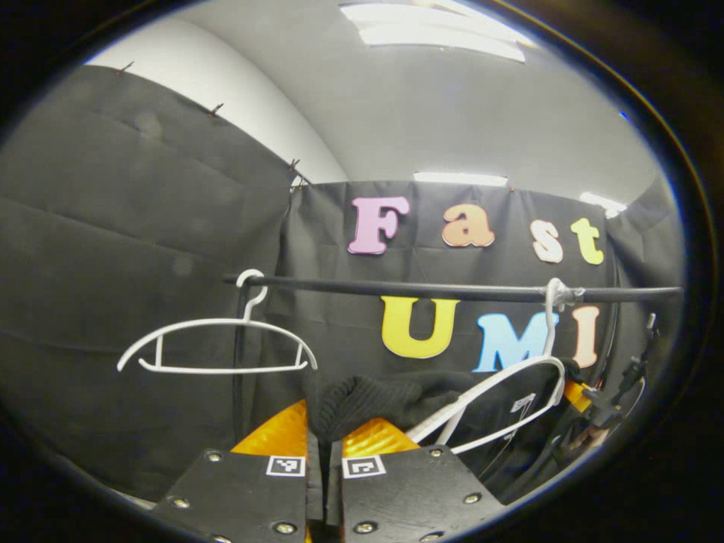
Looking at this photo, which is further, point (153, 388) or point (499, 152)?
point (499, 152)

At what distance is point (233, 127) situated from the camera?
2.813 feet

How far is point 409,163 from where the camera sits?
105.10 inches

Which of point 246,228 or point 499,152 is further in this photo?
point 499,152

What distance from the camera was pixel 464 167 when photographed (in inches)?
99.55

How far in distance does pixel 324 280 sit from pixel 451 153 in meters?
2.835

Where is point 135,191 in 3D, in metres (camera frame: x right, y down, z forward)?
(-0.688, -0.299, 0.454)

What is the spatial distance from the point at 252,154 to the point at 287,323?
963 mm

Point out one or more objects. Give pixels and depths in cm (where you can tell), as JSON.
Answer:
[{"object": "black knit garment", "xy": [366, 397]}, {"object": "black rail", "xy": [428, 289], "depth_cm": 26.0}]

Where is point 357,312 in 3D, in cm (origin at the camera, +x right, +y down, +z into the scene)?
(-1.7, 19.3, 98.2)

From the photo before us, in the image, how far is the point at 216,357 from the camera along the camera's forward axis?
2.438 ft

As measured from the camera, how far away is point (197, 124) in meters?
0.653

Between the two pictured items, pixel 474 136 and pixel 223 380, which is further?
pixel 474 136

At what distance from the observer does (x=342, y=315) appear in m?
0.984

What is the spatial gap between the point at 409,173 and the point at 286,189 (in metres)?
2.122

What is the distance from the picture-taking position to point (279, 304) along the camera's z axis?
1.026m

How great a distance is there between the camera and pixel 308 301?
3.347ft

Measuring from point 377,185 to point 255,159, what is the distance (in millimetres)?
653
